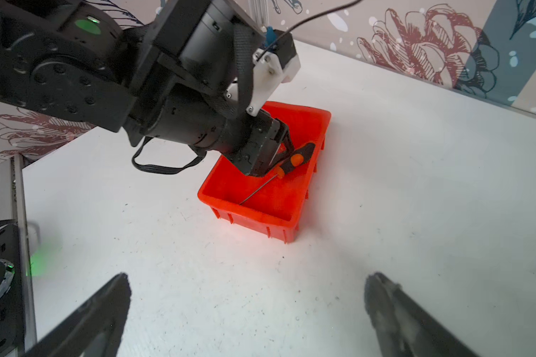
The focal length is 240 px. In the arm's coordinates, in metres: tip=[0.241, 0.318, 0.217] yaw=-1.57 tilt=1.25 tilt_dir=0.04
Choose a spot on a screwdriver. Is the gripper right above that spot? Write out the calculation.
Screwdriver: pixel (301, 156)
Spot straight below the gripper: (276, 355)
Gap right in the picture ~ 0.060 m
Gap up in the picture ~ 0.220 m
Picture right, in the arm's axes = (cos(yaw), sin(yaw)) = (cos(-1.57), sin(-1.57)) = (0.001, -1.000)
Picture up, in the arm's axes = (-sin(yaw), cos(yaw)) = (1.000, 0.001)
Move = gap right * picture right + gap up * picture up = 0.060 * (0.001, -1.000) + 0.220 * (1.000, 0.001) = (0.220, -0.060) m
New position = tip + move = (0.241, 0.318) + (0.220, -0.060) = (0.461, 0.258) m
Distance to move = sqrt(0.220**2 + (-0.060)**2) = 0.228 m
Lined up (within 0.02 m)? 0.228 >= 0.02, so no
